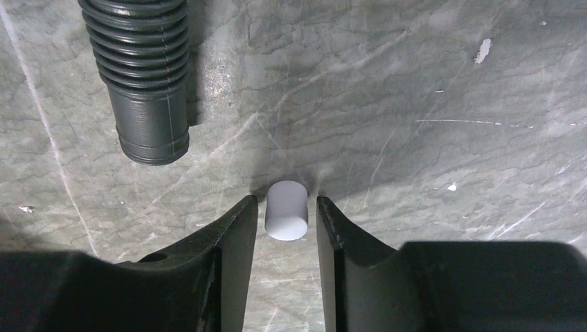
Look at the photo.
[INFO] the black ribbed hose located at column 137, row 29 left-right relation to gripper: left
